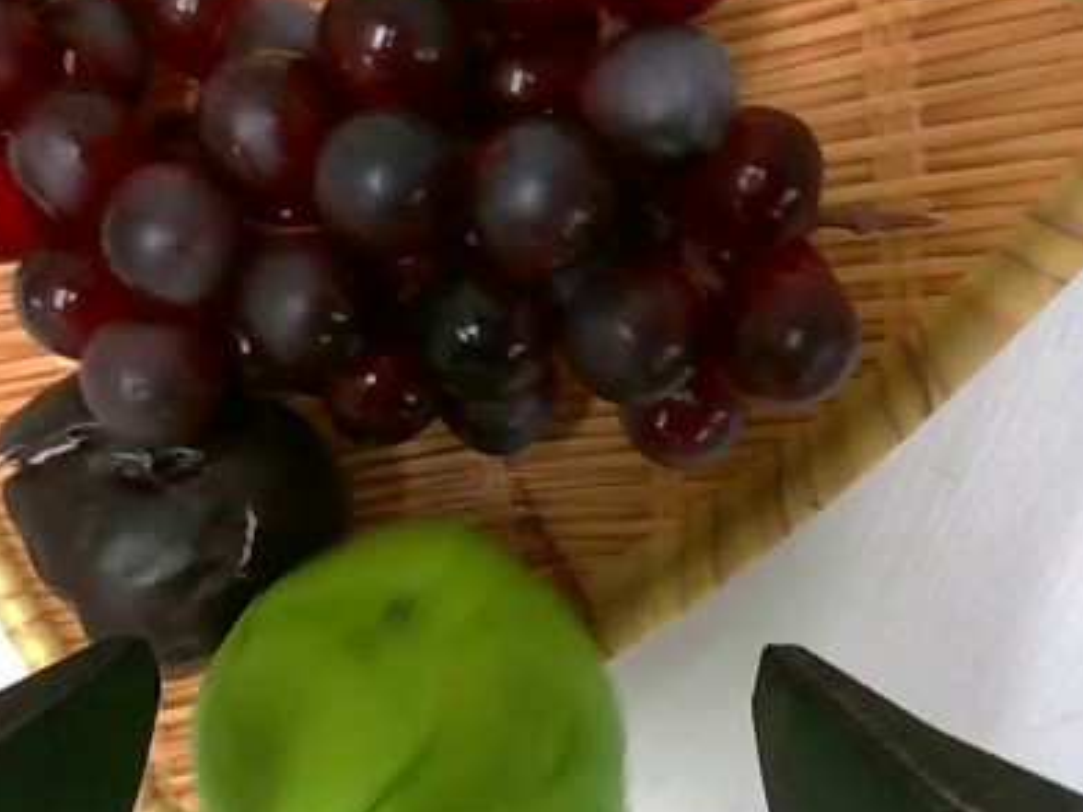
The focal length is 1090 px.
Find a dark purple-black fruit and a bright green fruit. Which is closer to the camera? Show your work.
Dark purple-black fruit: at (164, 539), depth ≈ 16.8 cm
Bright green fruit: at (413, 763), depth ≈ 14.5 cm
Compare the depths: 14.5 < 16.8
Answer: bright green fruit
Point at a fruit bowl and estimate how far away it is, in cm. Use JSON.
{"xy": [1062, 40], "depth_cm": 15.5}
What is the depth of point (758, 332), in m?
0.15
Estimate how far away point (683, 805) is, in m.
0.26
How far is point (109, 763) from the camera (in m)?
0.14
